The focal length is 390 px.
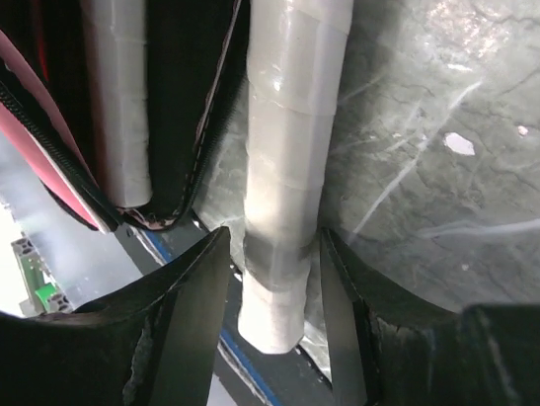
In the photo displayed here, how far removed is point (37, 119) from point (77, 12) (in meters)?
0.055

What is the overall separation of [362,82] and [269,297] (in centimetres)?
8.5

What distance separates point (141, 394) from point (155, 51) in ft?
0.486

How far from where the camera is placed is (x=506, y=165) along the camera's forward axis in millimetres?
94

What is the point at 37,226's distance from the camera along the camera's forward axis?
0.571 m

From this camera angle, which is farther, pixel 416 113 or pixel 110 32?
pixel 110 32

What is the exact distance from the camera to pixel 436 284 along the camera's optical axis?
0.123 meters

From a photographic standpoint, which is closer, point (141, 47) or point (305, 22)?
point (305, 22)

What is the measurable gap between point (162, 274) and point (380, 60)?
0.270 ft

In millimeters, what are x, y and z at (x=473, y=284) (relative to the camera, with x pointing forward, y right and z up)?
(114, 61, -24)

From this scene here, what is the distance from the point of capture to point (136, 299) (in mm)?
83

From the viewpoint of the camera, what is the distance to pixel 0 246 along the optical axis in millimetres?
771

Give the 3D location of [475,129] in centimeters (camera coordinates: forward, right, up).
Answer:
(9.5, 5.2, 1.9)

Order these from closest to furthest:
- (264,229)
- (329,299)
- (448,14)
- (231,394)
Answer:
(448,14) → (329,299) → (264,229) → (231,394)

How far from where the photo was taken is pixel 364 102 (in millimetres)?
115

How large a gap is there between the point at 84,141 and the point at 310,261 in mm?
118

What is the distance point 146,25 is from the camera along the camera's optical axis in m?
0.161

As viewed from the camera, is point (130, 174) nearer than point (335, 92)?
No

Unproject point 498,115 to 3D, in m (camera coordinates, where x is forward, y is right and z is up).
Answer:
(0.090, 0.055, 0.021)

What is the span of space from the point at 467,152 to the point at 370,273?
4.1 cm

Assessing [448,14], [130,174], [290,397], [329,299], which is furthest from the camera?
[290,397]

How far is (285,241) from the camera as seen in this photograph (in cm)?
13.4

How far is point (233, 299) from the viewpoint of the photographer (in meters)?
0.225
